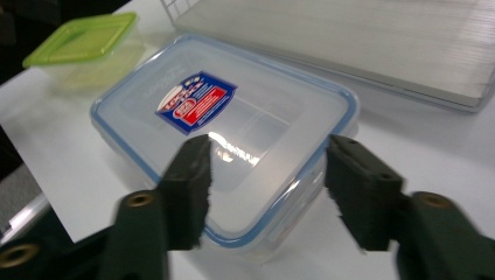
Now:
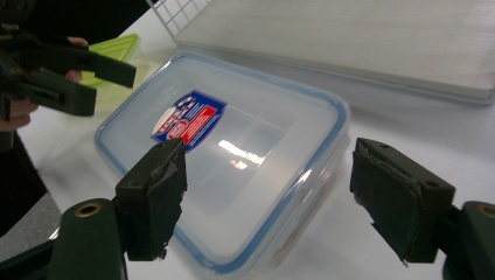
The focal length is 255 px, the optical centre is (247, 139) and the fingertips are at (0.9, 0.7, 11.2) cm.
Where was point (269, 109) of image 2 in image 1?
[279, 96]
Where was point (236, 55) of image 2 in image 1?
[238, 45]
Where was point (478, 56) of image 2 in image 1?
[468, 67]
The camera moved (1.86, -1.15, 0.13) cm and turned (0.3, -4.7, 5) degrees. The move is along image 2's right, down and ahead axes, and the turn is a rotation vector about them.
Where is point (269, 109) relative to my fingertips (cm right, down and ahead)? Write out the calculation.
Match in image 1: (279, 96)
Lens distortion: small
Without the rotation = (279, 96) rotated by (-0.3, 4.7, -5) degrees = (297, 93)
Disparity in x = 297 - 269 = 28 px
Pixels from centre = 297 - 247 = 50 px
Depth = (focal length × move right - pixels from centre × move ahead) / disparity = (255 × 1.86 - 50 × 0.13) / 28 = (474.3 - 6.5) / 28 = 467.8 / 28 = 16.7 cm
Right of the camera = (x - centre x) × depth / focal length = (269 - 247) × 16.7 / 255 = 1.4 cm
Down from the camera = (y - centre y) × depth / focal length = (109 - 139) × 16.7 / 255 = -2.0 cm
From the fingertips = (right, down, depth) - fingertips = (1.4, -2.0, 16.7) - (0.9, 0.7, 11.2) = (0.5, -2.7, 5.5) cm
Between the fingers? no
